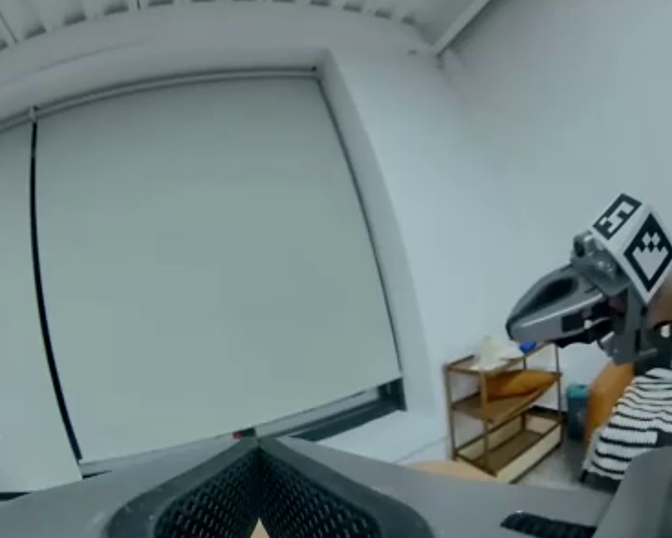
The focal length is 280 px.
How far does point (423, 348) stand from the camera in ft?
4.666

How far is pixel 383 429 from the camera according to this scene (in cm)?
141.9

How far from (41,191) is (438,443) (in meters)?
2.500

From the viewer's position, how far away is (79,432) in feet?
2.492

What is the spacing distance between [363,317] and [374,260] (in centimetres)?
32.4

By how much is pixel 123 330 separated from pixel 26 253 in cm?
66.2

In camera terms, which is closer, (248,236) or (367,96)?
(248,236)

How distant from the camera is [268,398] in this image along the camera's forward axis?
119.9 centimetres

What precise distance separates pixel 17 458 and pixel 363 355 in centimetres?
191.3

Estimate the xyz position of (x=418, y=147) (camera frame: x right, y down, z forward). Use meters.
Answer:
(0.504, -0.713, 1.649)

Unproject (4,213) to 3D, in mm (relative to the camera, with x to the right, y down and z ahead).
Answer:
(-1606, -366, 754)

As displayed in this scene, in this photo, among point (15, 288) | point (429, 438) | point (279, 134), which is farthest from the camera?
point (279, 134)

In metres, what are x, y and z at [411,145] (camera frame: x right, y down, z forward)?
(0.455, -0.713, 1.625)

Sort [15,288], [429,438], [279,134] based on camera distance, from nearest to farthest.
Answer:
[15,288]
[429,438]
[279,134]

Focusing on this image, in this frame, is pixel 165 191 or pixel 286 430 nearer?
pixel 165 191

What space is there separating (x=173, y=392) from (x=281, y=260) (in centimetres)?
82.3

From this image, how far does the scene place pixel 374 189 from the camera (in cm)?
155.0

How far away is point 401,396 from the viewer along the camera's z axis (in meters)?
1.587

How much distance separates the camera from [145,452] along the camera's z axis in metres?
0.887

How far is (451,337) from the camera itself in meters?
1.480

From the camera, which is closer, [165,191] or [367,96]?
[165,191]

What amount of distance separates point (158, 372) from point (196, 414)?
0.269m

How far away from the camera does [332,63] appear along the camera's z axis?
157.1 centimetres
